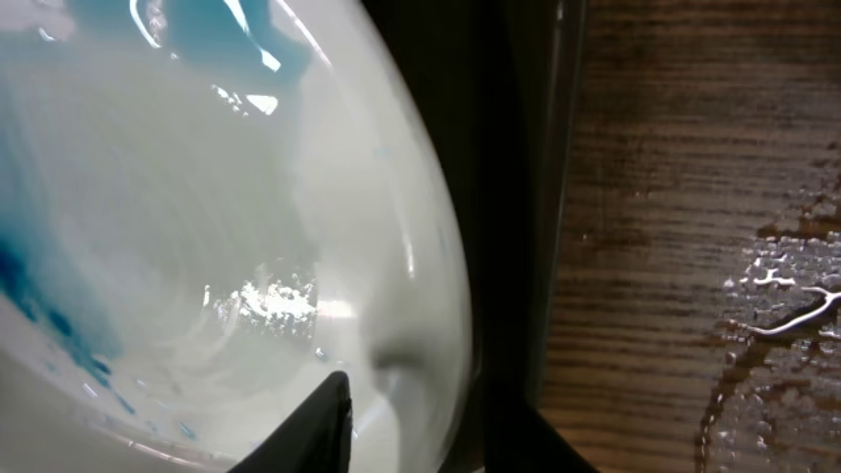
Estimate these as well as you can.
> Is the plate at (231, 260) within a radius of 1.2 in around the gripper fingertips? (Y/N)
N
